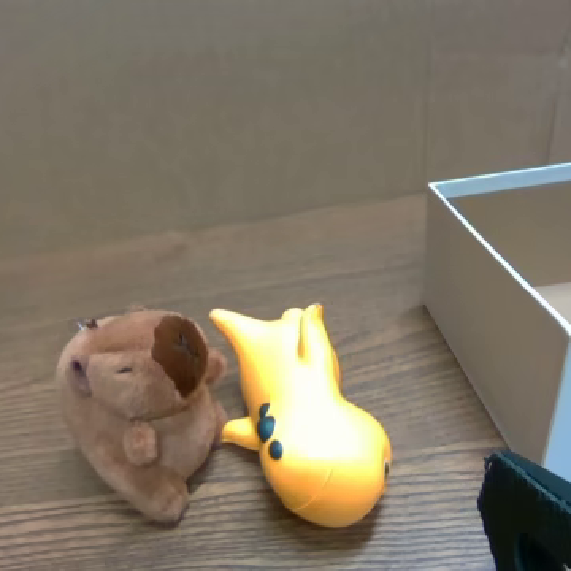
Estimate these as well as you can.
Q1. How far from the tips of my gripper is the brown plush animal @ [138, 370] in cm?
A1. 15.9 cm away.

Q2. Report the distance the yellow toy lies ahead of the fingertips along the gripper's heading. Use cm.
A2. 11.3 cm from the fingertips.

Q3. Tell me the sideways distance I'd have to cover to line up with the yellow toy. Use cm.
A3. Best guess: 3.9 cm to the right.

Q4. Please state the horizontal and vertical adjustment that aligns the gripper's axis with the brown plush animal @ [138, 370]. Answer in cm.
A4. You'd move 4.5 cm to the left and 7.2 cm down.

